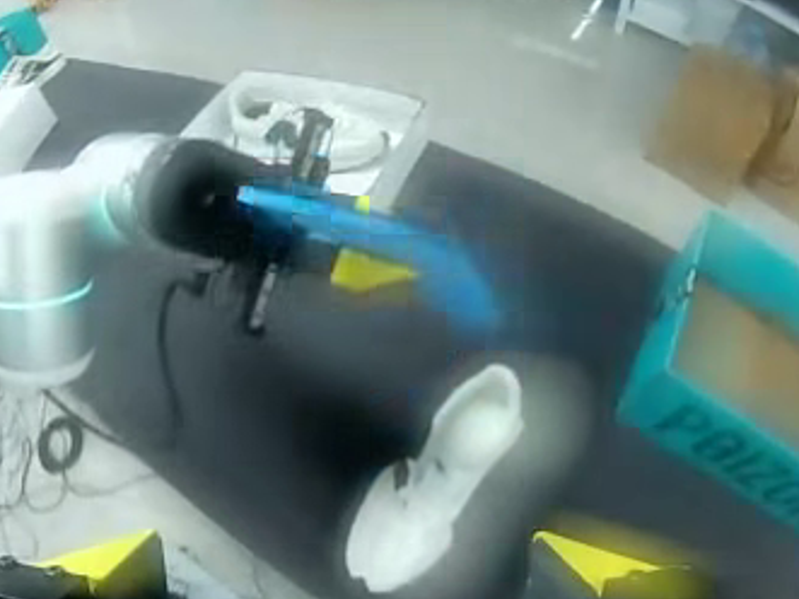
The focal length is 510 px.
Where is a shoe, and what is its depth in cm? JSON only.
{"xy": [428, 479], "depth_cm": 52.4}
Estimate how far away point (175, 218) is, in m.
0.27
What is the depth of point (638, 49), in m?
2.06
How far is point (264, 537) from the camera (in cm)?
60.4
